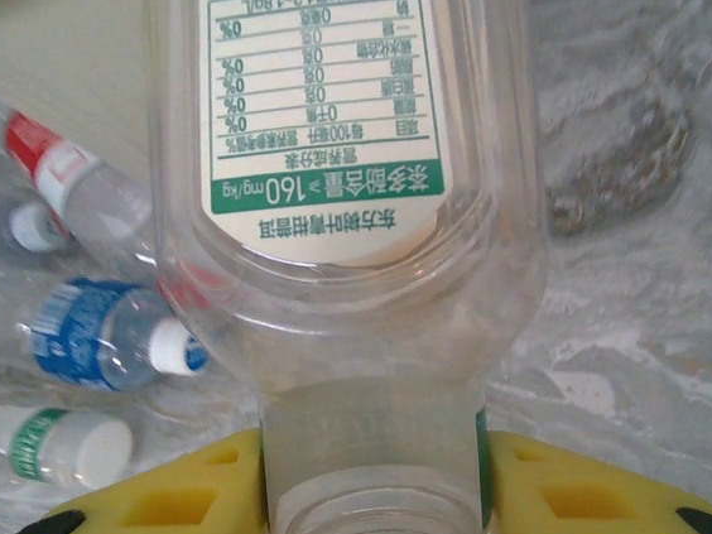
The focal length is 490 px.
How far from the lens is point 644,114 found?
0.930 ft

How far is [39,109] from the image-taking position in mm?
174

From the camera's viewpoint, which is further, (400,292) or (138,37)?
(138,37)

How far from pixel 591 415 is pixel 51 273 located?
0.37 m

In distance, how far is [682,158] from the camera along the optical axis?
0.27 meters

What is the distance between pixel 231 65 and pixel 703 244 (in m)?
0.27

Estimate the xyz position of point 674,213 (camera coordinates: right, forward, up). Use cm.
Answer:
(17.4, 26.1, 2.9)

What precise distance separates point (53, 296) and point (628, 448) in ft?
1.04

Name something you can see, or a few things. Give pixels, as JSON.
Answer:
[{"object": "clear capless bottle", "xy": [347, 220]}]

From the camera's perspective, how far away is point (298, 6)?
0.224 feet

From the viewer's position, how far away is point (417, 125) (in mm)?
65

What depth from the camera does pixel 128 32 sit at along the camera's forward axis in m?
0.14

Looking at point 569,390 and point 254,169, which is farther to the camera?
point 569,390

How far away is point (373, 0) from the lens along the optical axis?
0.07 m

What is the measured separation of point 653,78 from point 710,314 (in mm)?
146

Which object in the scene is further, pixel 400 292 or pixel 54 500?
pixel 54 500

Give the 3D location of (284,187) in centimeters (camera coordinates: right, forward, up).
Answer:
(-0.9, 6.6, 1.1)

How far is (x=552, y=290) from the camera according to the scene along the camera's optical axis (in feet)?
0.88
